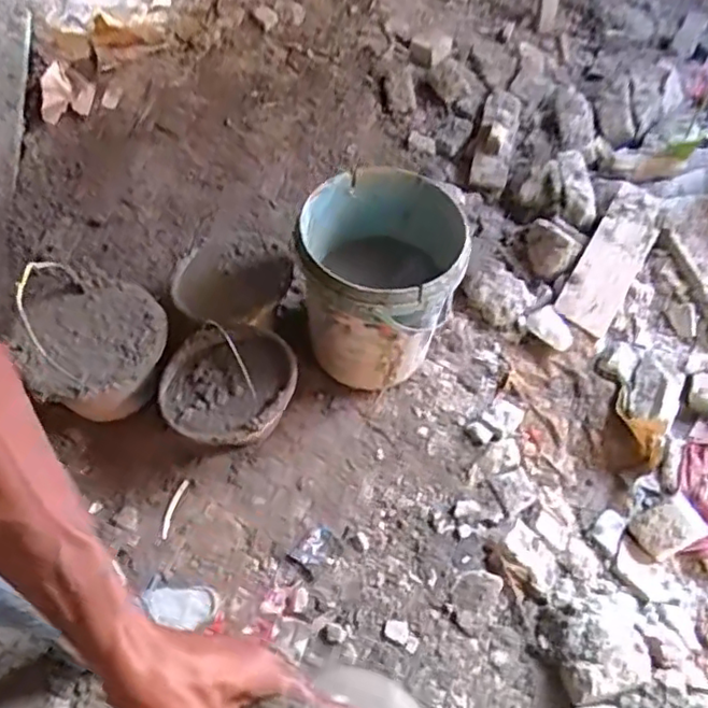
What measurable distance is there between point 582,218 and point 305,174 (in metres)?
0.687

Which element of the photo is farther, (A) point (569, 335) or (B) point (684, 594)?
(A) point (569, 335)

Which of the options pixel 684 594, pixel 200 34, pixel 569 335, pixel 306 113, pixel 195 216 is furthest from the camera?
pixel 200 34

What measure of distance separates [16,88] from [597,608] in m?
1.877

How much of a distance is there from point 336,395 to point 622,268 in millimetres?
680

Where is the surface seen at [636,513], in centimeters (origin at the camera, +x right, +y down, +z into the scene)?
(55.0, 31.1, 130.2)

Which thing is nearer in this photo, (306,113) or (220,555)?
(220,555)

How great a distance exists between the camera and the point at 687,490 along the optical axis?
1.304 meters

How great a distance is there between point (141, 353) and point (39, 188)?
0.668 m

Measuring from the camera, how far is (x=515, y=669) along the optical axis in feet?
3.839

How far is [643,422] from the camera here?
1341 millimetres

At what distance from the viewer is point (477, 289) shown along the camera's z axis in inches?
57.27

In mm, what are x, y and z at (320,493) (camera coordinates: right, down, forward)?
(-67, 275, 1320)

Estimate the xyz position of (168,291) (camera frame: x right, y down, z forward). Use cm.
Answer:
(-38.5, -13.1, 138.8)

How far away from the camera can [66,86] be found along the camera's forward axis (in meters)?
1.792

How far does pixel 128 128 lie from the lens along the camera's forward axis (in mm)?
1822

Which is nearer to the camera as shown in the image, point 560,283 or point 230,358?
point 230,358

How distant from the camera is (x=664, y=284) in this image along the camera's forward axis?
1.449m

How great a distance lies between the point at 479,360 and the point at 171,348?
0.649 metres

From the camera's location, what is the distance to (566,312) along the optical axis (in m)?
1.473

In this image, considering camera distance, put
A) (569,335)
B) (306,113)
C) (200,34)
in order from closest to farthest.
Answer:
(569,335) < (306,113) < (200,34)

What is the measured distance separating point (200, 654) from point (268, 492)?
95.7 cm

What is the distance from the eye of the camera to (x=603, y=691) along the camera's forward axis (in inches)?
44.08
